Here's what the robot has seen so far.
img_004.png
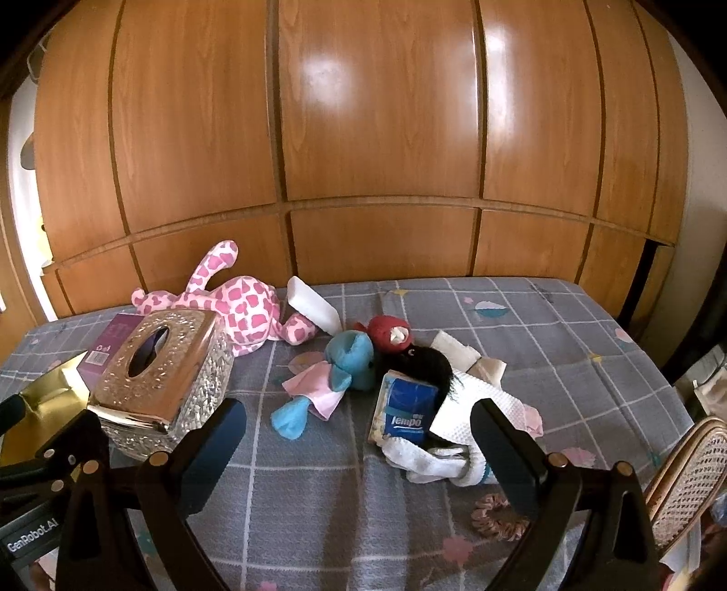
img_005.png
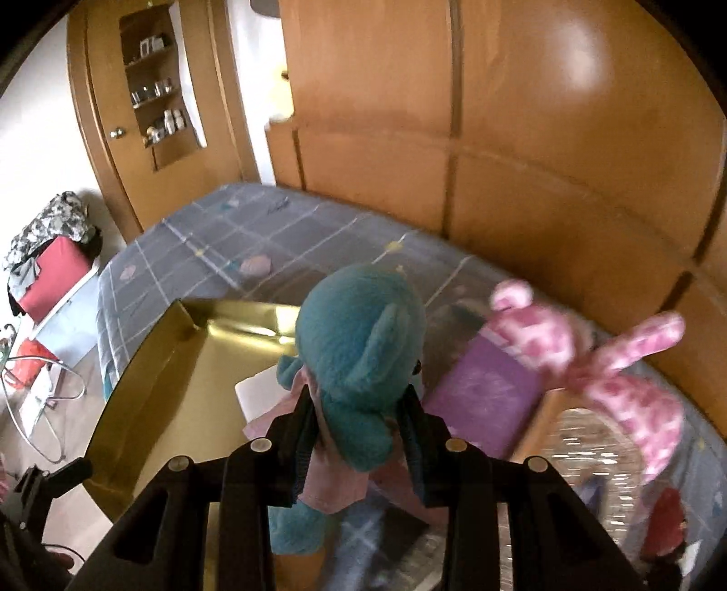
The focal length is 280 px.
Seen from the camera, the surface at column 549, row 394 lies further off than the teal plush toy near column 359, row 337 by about 1.7 inches.
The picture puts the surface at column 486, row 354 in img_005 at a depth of 6.5 inches.
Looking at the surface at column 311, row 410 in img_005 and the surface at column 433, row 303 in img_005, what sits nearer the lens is the surface at column 311, row 410 in img_005.
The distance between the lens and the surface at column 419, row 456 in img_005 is 3.0 inches.
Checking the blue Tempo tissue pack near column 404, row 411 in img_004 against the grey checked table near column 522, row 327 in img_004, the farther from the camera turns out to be the grey checked table.
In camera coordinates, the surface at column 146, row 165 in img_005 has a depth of 44.0 inches.
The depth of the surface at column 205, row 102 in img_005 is 45.7 inches.
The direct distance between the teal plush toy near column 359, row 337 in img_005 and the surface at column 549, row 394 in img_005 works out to 5.4 inches.
